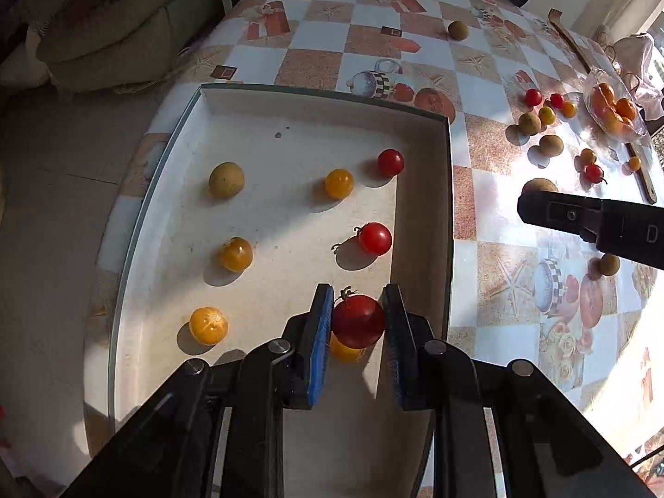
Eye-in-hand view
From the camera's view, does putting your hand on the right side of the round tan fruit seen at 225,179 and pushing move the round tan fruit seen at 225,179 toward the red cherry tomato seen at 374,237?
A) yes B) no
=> B
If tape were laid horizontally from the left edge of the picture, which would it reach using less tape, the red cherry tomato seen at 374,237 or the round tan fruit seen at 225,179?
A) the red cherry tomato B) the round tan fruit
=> B
